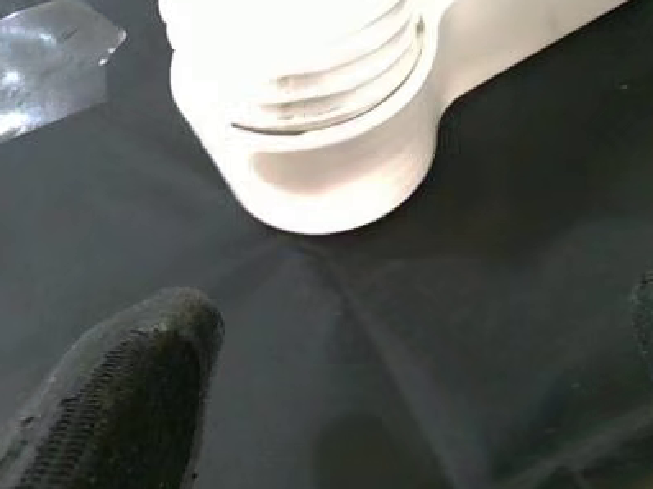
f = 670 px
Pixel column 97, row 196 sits 0.20 m from the camera.
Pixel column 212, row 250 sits 0.19 m from the camera.
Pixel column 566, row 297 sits 0.17 m from the camera.
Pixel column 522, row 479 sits 0.15 m from the camera.
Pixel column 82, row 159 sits 0.21 m from the camera.
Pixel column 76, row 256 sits 0.19 m from the camera.
